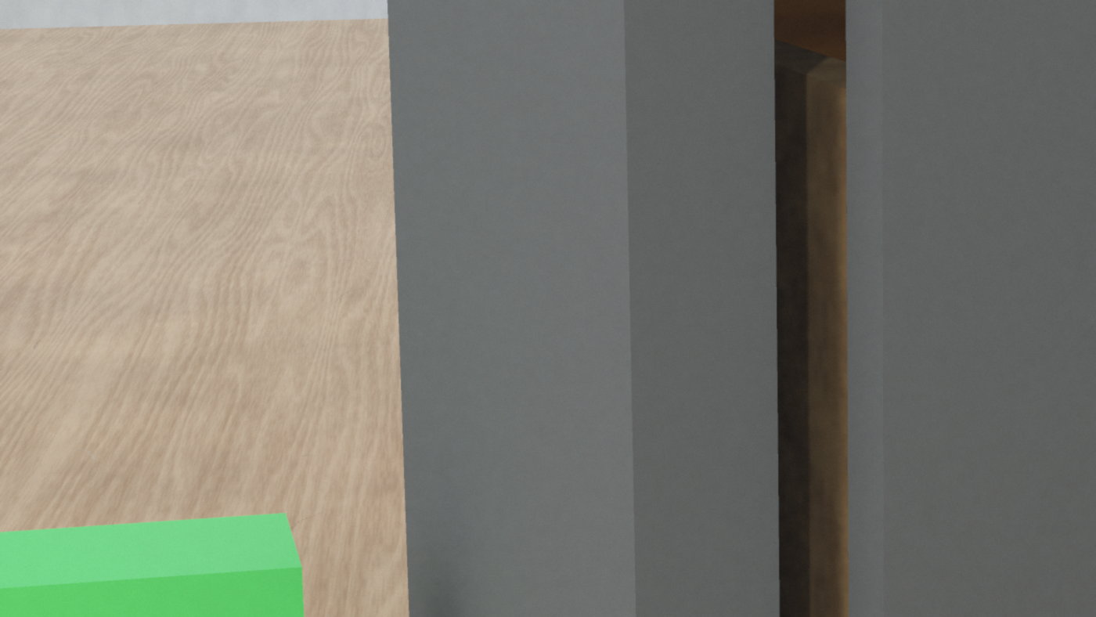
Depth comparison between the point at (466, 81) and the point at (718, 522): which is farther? The point at (466, 81)
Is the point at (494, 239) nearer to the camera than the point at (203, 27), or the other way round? The point at (494, 239)
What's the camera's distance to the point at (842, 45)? 457 mm
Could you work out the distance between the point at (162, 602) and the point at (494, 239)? 73 mm
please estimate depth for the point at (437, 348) 419 mm
